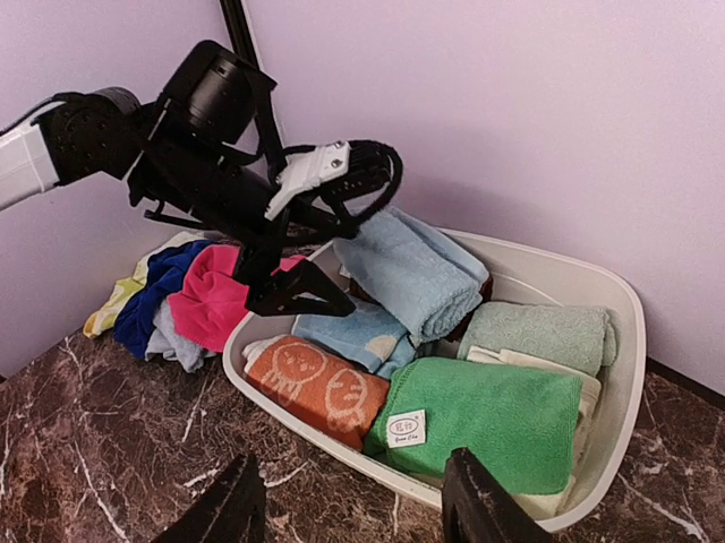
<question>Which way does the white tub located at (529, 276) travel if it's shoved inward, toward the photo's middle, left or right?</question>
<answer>left</answer>
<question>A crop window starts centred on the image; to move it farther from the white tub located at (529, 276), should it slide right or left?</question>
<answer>left</answer>
